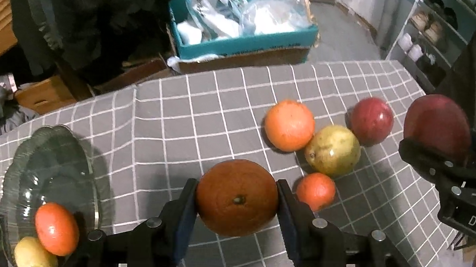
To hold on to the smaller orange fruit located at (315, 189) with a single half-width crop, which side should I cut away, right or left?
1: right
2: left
2: left
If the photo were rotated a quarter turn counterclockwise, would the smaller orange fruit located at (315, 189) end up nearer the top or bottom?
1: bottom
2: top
2: top
